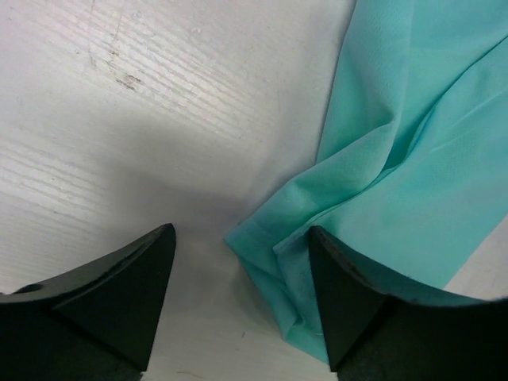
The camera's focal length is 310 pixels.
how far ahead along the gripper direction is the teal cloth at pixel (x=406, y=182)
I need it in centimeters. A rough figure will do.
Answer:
4
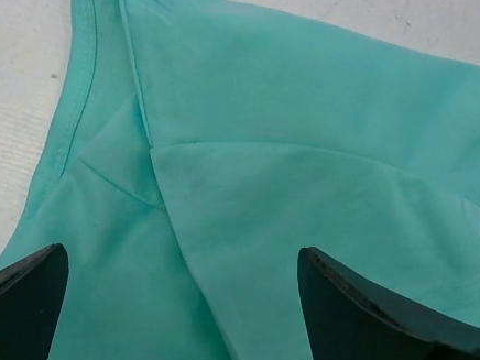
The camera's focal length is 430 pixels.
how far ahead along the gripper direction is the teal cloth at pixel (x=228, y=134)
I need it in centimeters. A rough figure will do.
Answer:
10
